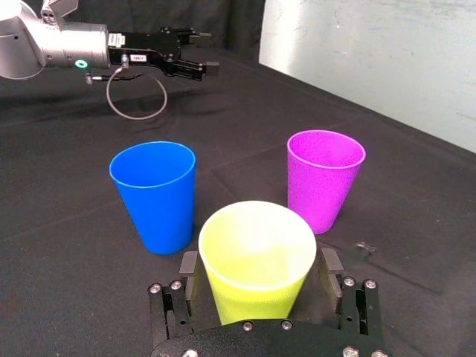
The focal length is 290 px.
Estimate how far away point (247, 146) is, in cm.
40.6
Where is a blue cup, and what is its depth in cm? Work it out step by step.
Position in the image: (152, 174)
Edge pixels: (142, 144), (189, 241)
Size in the image = sqrt((189 - 142)^2 + (241 - 144)^2) = 108 px
Real size ≈ 9.3 cm
Depth = focal length * real size / size in the image = 290 * 9.3 / 108 = 25.0 cm
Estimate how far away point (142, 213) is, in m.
0.214
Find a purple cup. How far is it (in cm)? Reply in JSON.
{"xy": [326, 159], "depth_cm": 28.1}
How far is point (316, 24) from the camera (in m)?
0.896
